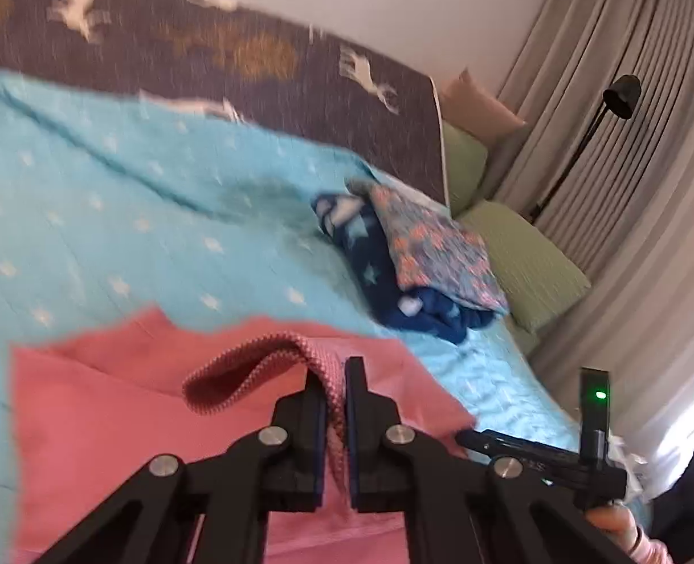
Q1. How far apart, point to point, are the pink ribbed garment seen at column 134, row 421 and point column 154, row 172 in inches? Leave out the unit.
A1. 20.8

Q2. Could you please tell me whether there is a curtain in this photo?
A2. Yes, there is a curtain on the right side of the photo.

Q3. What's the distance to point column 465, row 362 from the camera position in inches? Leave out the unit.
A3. 19.5

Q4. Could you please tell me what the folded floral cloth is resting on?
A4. The folded floral cloth is resting on a folded dark blue cloth with a star pattern.

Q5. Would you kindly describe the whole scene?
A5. A black gripper is holding part of a pink garment that is spread on a light blue, star-patterned cover. Folded cloths, green cushions and a dark cover with animal shapes are behind it. A black lamp and a long light-coloured curtain are on the right, and a person's hand is partly visible near the lower right corner.

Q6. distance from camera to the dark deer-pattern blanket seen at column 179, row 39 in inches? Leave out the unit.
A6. 28.4

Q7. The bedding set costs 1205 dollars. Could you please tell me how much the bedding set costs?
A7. 1205 dollars

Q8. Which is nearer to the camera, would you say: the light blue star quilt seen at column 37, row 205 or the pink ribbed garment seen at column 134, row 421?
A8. pink ribbed garment

